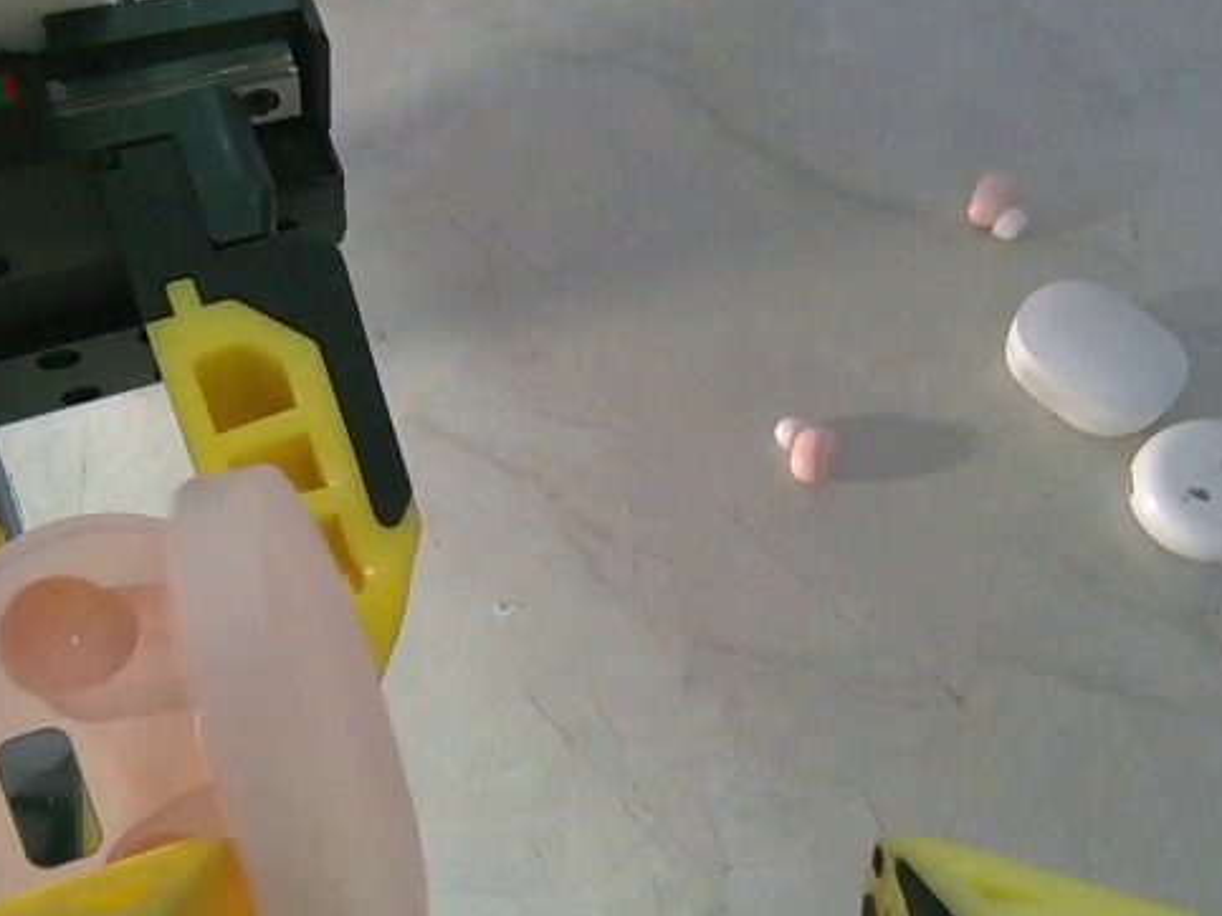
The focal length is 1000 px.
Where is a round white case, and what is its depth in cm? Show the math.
Position in the image: (1215, 489)
Opposite edges: (1216, 418), (1216, 563)
Span in pixels = 563 - 418 = 145 px
Real span ≈ 4.9 cm
Depth = focal length × real span / span in pixels = 1000 × 4.9 / 145 = 33.8 cm
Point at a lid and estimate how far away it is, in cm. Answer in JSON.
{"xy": [312, 770], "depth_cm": 8.8}
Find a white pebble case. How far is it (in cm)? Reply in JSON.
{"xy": [1096, 360], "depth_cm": 33.8}
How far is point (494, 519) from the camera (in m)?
0.39
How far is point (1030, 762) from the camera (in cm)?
31.8
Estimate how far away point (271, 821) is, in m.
0.09
